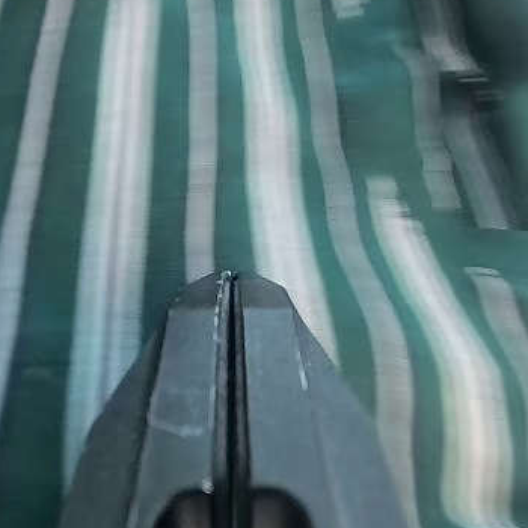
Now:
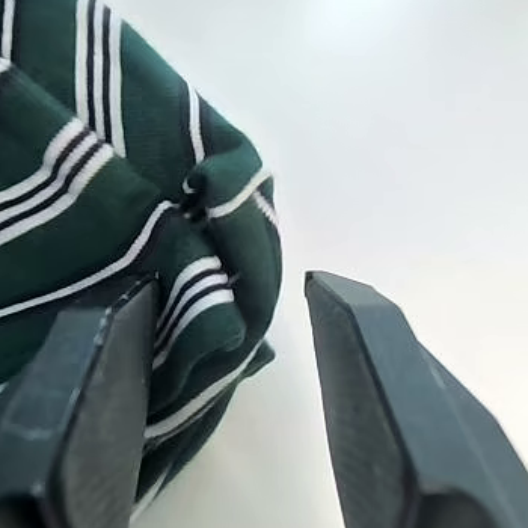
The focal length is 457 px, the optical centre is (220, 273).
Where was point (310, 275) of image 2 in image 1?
moved
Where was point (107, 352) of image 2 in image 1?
on the gripper
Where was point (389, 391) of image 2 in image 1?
on the gripper
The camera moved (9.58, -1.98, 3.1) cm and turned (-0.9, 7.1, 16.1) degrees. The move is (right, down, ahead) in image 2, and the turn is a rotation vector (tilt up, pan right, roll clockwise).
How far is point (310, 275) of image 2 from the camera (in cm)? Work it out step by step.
In image 1: it moved, so can't triangulate
Depth: about 8.0 cm
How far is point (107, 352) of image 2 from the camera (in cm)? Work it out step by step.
In image 1: it moves with the camera, so can't triangulate
Depth: about 6.4 cm
